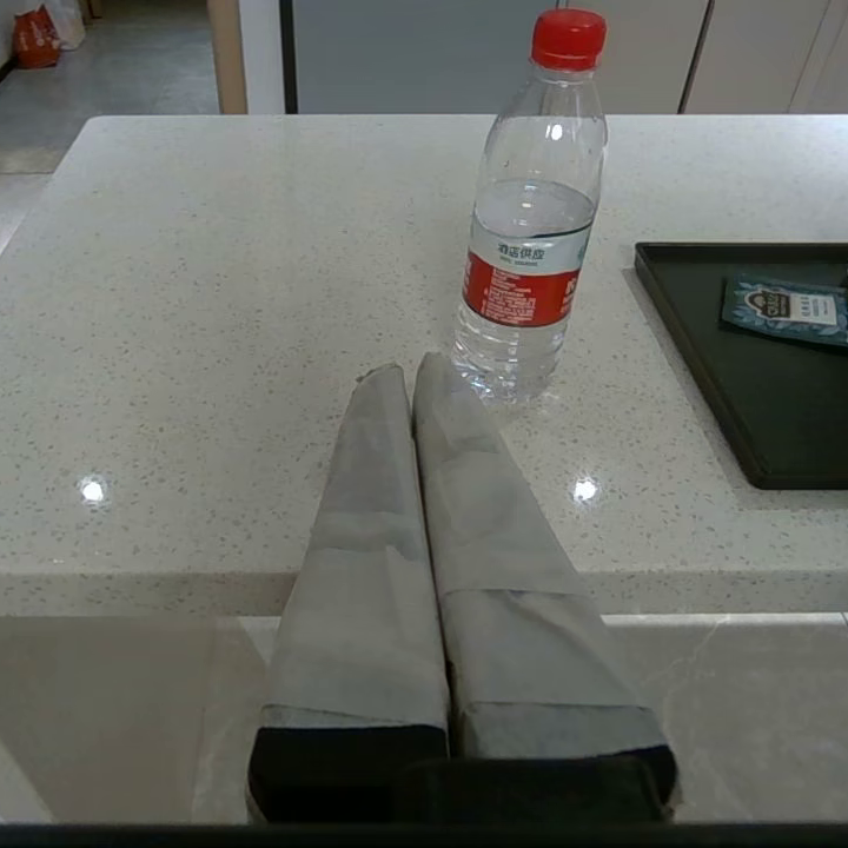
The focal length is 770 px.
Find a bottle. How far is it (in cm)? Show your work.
Position in the image: (544, 145)
Edge pixels: (476, 196), (594, 214)
Apparent size = √((594 - 476)² + (214 - 196)²) = 119 px
True size ≈ 6.1 cm
Distance = focal length · true size / apparent size = 770 · 6.1 / 119 = 39.5 cm
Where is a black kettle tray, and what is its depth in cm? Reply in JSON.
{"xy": [842, 419], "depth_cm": 45.2}
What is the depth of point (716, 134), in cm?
74.3
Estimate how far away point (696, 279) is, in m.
0.559
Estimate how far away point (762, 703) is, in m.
1.171
